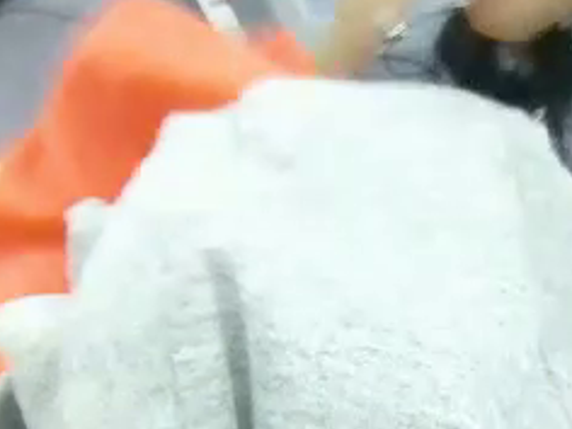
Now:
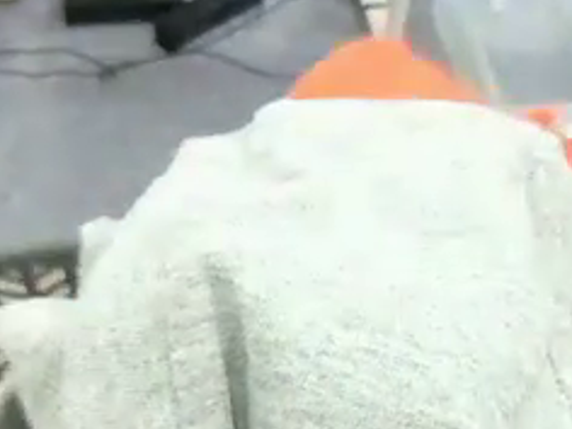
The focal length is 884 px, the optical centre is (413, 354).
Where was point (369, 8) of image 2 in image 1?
out of view
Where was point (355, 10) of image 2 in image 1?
out of view
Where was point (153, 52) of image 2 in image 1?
out of view
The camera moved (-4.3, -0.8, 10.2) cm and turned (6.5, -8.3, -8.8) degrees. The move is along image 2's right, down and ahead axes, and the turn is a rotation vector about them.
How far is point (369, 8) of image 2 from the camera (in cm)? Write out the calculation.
Same point in image 1: out of view, so can't triangulate
Depth by eye ≈ 191.9 cm
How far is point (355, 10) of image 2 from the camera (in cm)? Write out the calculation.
Same point in image 1: out of view, so can't triangulate
Depth by eye ≈ 196.0 cm
